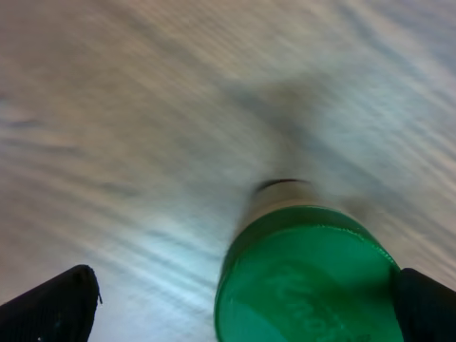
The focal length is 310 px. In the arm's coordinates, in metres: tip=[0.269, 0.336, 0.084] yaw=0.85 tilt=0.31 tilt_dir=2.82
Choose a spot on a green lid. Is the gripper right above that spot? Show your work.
Green lid: at (310, 267)
Where the gripper would land: (246, 281)
Offset right in the picture ≈ 0.019 m
Offset up in the picture ≈ 0.005 m
Picture right, in the arm's axes = (cos(yaw), sin(yaw)) = (cos(0.85), sin(0.85)) = (0.660, 0.751)
Picture up, in the arm's axes = (-sin(yaw), cos(yaw)) = (-0.751, 0.660)
Move = offset right · picture right + offset up · picture up = 0.019 · (0.660, 0.751) + 0.005 · (-0.751, 0.660) = (0.009, 0.018) m
Goal = tip + move = (0.269, 0.336) + (0.009, 0.018) = (0.278, 0.354) m
Distance to move = √(0.009² + 0.018²) = 0.02012 m
Lined up (within 0.02 m)? 0.02012 ≥ 0.02, so no
